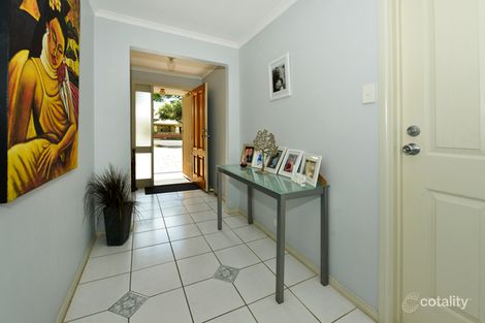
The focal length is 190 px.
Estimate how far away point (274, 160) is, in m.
1.939
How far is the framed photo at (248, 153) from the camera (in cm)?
232.6
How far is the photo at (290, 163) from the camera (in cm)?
178.3
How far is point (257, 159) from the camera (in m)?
2.189
